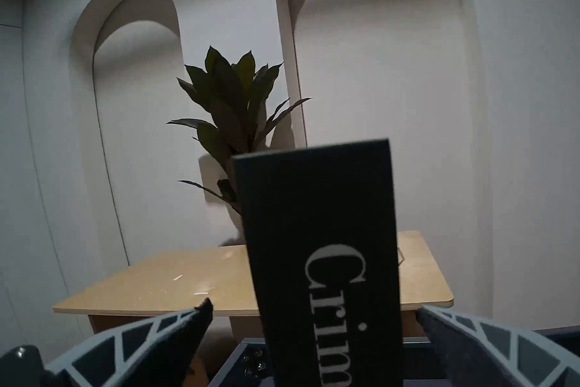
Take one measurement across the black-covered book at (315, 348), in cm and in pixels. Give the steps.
Real span: about 3.8 cm
Opposite edges: (269, 353), (401, 339)
Apparent span = sqrt((401 - 269)^2 + (353 - 339)^2) = 133 px
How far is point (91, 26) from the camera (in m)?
1.529
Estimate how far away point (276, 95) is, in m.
1.318
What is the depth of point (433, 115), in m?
1.372
